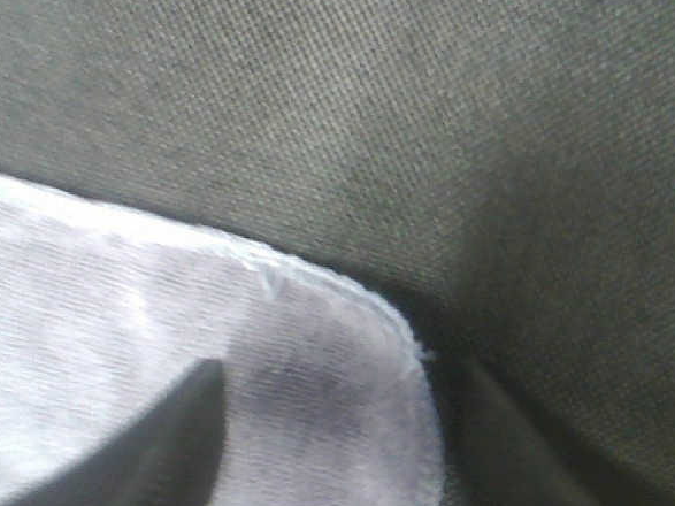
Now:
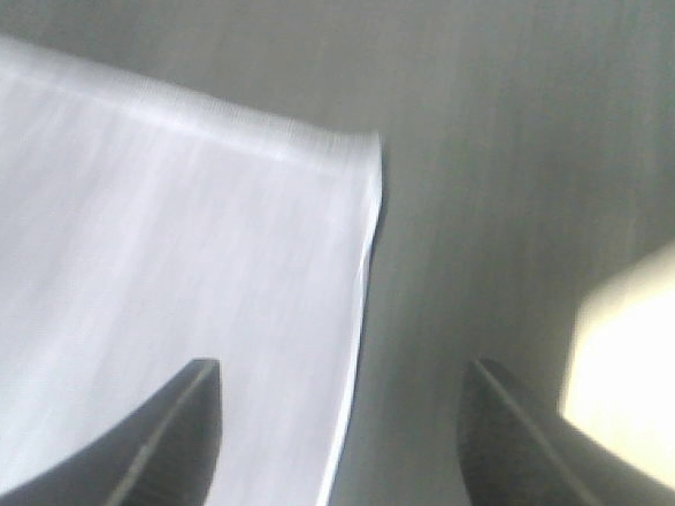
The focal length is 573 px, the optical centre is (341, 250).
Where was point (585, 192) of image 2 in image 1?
out of view
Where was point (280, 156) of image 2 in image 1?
out of view
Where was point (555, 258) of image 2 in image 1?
out of view
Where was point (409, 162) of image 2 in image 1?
out of view
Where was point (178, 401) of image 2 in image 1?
on the gripper
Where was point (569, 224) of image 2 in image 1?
out of view
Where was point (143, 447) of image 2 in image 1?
on the gripper
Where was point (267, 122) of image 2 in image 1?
out of view
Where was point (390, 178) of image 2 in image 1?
out of view
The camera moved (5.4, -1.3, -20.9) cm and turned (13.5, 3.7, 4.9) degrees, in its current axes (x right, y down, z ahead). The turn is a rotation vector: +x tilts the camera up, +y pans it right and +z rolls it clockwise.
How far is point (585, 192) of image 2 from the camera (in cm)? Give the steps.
Same point in image 1: out of view, so can't triangulate
Depth by eye ~ 36.7 cm
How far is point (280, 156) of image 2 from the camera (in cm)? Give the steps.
Same point in image 1: out of view, so can't triangulate
Depth by eye ~ 35.7 cm
